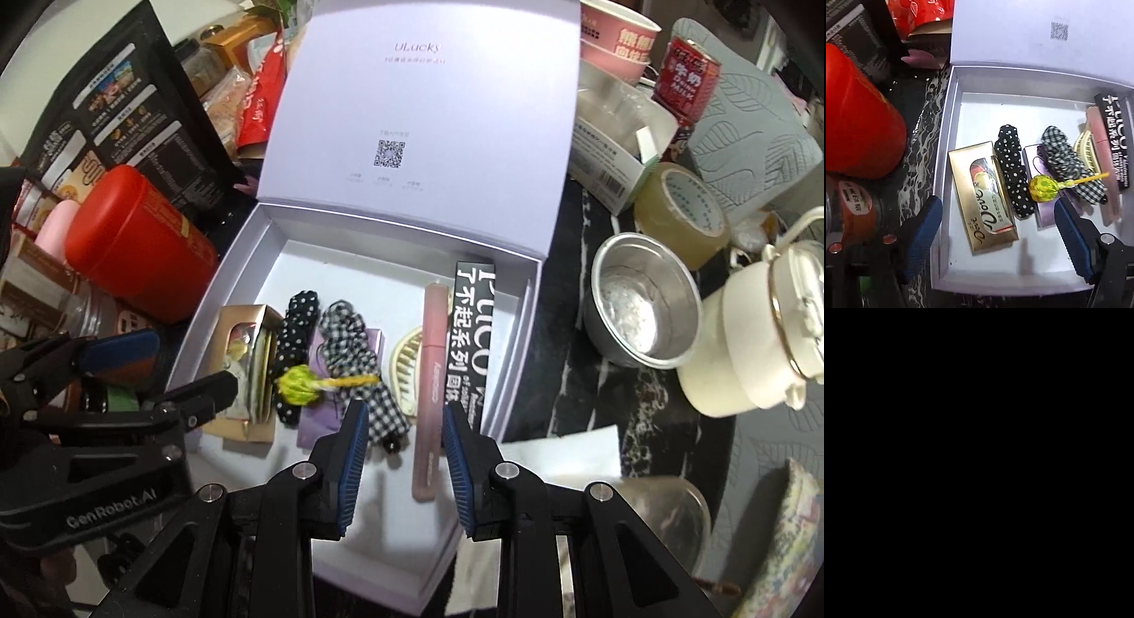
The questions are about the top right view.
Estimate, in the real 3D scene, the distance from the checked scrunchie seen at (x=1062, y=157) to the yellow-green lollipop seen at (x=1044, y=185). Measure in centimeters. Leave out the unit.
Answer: 3.1
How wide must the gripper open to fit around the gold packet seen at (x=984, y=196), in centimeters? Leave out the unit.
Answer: 4.5
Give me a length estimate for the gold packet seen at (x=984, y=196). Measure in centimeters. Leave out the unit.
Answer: 9.8
